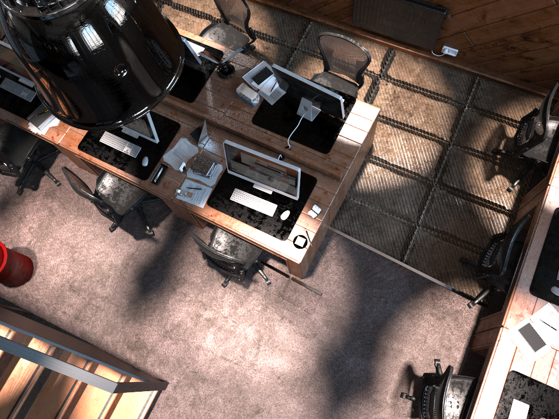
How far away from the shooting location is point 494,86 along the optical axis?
554 centimetres

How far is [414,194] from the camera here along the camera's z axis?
17.0 ft

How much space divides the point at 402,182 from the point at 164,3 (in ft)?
12.8

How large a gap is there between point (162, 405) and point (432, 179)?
3594 mm

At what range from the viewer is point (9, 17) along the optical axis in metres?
1.11

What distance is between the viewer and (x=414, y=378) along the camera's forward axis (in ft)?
15.0

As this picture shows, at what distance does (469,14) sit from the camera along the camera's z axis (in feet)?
16.2

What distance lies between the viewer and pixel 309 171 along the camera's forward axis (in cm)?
458

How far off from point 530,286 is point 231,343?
2787 millimetres

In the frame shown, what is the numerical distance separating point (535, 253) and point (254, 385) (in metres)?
2.82

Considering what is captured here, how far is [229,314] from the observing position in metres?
4.92

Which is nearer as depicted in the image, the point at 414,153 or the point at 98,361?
the point at 98,361

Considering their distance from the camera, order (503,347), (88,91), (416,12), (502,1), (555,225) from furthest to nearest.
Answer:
(416,12), (502,1), (555,225), (503,347), (88,91)

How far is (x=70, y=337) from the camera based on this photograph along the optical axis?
466cm

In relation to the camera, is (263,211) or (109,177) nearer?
(263,211)

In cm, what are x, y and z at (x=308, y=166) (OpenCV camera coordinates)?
(27, -41, 459)

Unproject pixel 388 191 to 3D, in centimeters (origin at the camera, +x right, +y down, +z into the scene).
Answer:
(118, -19, 523)

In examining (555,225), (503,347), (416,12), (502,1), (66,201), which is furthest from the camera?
(66,201)

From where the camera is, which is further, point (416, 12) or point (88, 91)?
point (416, 12)

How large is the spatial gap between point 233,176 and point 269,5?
108 inches

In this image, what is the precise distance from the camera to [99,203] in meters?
4.74

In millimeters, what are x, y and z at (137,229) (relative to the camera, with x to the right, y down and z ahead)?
(-1558, 218, 5303)

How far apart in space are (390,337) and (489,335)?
2.99ft
